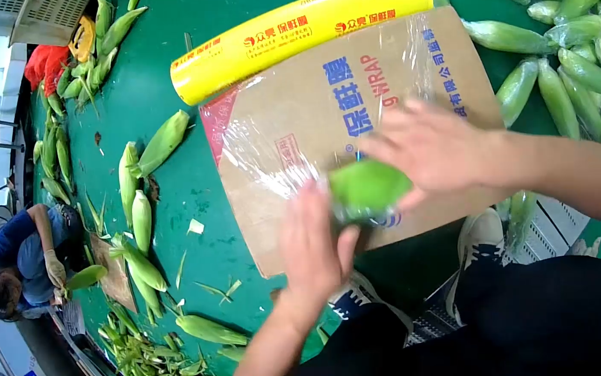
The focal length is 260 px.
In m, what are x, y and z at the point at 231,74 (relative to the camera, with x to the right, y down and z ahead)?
(-0.107, -0.166, 0.357)

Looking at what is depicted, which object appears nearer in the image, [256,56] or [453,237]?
[256,56]

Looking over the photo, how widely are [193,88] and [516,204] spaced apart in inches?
25.85

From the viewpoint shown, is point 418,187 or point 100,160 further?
point 100,160

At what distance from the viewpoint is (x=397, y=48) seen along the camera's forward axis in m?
0.30

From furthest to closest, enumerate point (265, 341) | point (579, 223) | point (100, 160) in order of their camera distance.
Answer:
point (100, 160)
point (579, 223)
point (265, 341)

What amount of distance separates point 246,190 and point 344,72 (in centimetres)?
22.2

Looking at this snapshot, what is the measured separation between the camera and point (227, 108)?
38.2cm

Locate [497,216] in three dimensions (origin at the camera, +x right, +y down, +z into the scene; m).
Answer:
(0.413, 0.068, 0.443)

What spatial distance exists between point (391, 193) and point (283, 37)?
0.25 meters

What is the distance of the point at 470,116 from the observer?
289 millimetres

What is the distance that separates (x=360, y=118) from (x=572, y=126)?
53.6cm

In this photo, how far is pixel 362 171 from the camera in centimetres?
29.7

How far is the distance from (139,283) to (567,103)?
1.31 m

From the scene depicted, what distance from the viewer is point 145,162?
63.0cm

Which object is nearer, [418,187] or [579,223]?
[418,187]

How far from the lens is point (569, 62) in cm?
27.7

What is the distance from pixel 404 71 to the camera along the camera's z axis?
0.31 metres

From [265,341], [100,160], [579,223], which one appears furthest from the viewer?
[100,160]

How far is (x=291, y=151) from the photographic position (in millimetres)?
367

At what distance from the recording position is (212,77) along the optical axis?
35.5cm

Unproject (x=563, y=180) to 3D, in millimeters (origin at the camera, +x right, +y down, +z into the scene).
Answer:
(276, -2, 173)

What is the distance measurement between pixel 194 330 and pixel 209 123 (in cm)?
63.7
